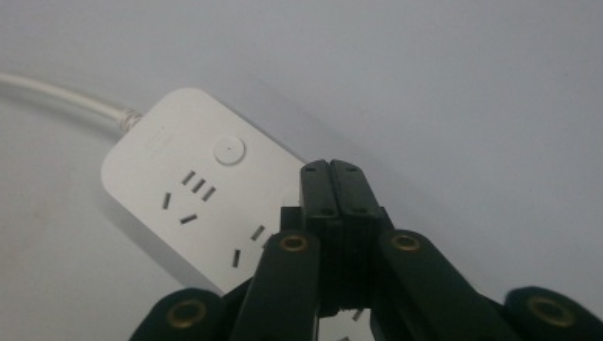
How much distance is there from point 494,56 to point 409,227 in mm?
131

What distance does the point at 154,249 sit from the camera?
17.4cm

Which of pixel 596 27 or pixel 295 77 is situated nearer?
pixel 295 77

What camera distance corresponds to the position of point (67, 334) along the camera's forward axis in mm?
160

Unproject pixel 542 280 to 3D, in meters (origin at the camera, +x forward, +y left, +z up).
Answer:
(0.182, -0.128, -0.058)

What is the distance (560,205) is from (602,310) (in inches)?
2.18

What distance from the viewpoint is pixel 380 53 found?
217 mm

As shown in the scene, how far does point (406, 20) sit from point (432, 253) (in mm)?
202

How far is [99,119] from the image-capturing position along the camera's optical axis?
0.194 metres

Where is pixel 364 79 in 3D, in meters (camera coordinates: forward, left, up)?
(0.211, -0.040, 0.057)

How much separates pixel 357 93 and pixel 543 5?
0.504ft

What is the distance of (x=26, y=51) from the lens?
0.205m

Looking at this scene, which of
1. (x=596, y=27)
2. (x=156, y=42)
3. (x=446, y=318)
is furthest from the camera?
(x=596, y=27)

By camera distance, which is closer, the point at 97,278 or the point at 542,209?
the point at 97,278

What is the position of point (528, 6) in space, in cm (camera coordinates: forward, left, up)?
(23.6, -15.8, 11.4)

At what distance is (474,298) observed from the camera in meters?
0.056

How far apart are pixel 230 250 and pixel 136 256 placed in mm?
62

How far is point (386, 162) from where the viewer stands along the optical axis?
0.196 meters

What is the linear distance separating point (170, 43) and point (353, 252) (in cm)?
19.3

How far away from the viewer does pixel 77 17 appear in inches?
8.42

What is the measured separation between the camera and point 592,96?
0.218m

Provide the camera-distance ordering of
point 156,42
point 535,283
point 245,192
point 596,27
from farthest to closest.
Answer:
point 596,27, point 156,42, point 535,283, point 245,192

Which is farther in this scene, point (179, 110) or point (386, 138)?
point (386, 138)
